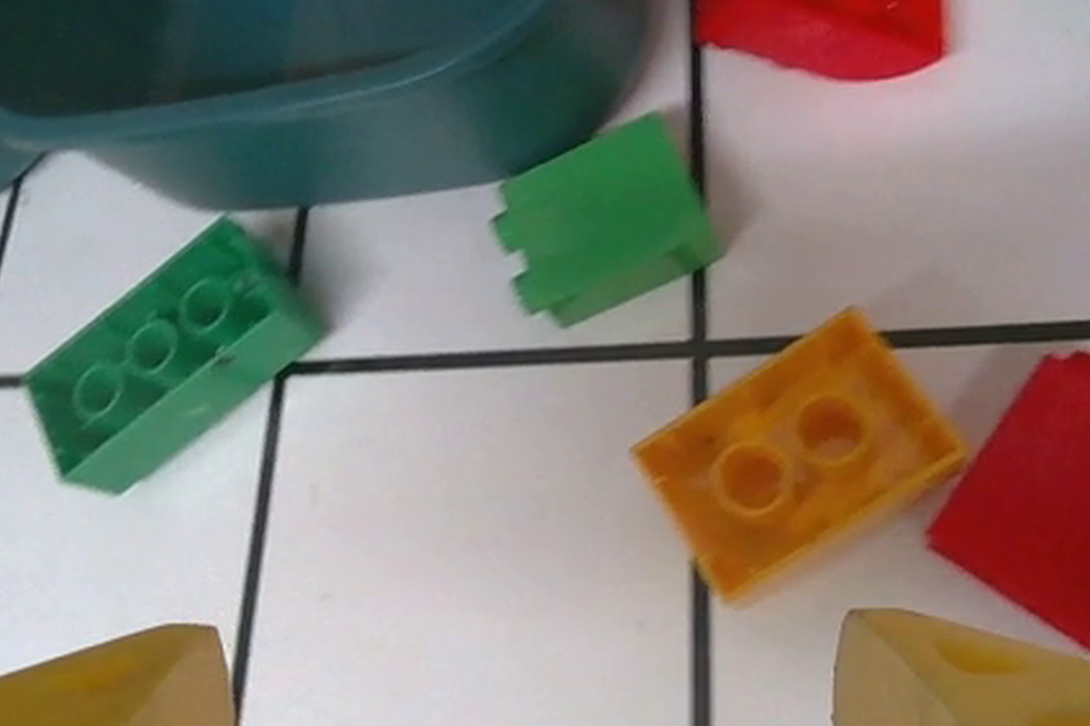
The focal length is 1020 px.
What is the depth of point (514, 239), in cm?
21.8
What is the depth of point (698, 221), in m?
0.20
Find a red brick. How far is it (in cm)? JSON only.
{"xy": [1083, 498], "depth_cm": 16.3}
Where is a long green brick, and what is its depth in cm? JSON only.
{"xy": [173, 352], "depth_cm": 22.8}
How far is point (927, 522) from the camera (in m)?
0.18
